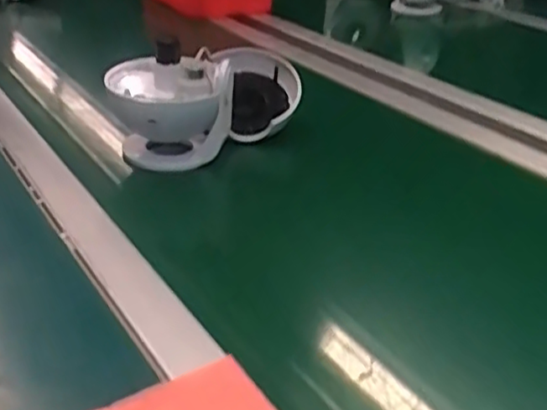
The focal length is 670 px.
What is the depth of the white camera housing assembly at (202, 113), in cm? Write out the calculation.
Edge pixels: (105, 90), (303, 90)
Physical span ~ 20.4 cm
Span in the image = 303 - 105 = 198 px
Depth = focal length * physical span / span in the image = 670 * 20.4 / 198 = 69.0 cm
